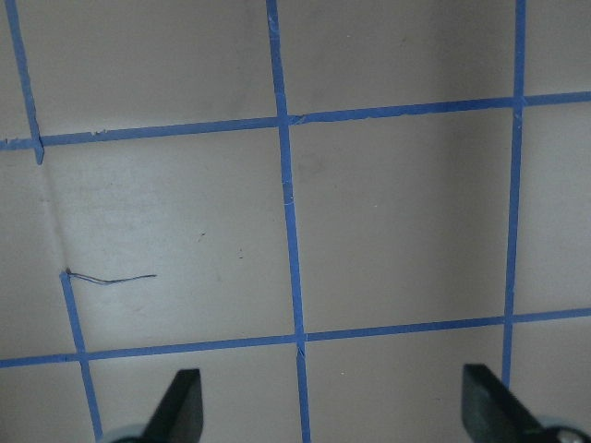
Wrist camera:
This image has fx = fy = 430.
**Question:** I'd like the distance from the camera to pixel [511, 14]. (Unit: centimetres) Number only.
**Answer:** 41.4

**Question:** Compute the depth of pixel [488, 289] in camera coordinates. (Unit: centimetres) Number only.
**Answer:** 48.2

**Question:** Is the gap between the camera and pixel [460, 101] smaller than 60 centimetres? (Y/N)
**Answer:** Y

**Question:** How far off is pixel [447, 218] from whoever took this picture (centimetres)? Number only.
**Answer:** 46.1

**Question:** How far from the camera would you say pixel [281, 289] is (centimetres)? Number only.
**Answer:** 47.4

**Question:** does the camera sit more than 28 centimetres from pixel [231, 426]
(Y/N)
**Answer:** Y

